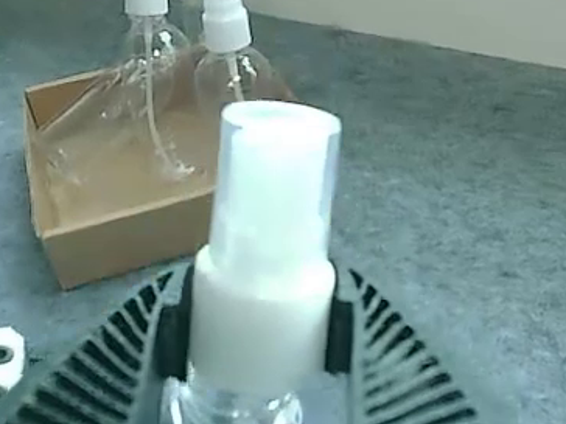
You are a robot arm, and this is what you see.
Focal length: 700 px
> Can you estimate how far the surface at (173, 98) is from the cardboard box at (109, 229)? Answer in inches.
5.6
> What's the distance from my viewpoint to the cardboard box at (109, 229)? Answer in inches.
13.6
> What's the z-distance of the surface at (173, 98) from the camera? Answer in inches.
18.1
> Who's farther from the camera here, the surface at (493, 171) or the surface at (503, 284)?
surface at (493, 171)
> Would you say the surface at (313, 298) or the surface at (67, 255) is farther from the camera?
surface at (67, 255)
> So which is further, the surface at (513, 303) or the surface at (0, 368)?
surface at (513, 303)
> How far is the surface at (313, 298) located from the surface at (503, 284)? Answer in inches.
10.2
